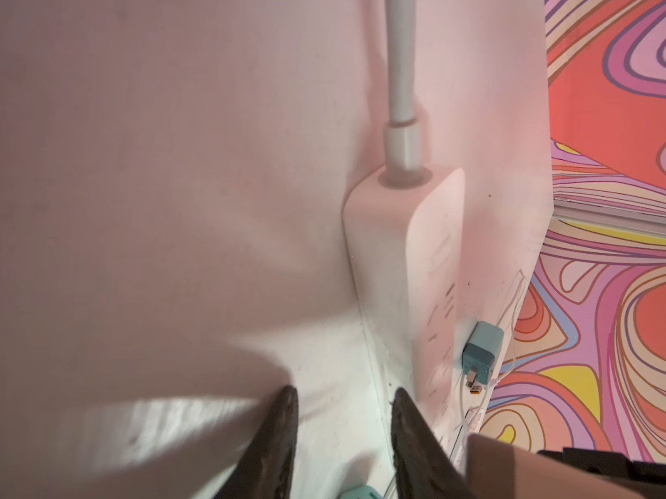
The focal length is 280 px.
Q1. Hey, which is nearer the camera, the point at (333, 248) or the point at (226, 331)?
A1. point at (226, 331)

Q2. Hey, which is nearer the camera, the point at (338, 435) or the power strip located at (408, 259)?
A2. power strip located at (408, 259)

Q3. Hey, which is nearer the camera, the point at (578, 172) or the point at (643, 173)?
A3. point at (643, 173)

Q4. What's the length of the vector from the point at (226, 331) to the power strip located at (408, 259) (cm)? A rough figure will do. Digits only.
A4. 5

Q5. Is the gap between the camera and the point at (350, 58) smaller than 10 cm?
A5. Yep

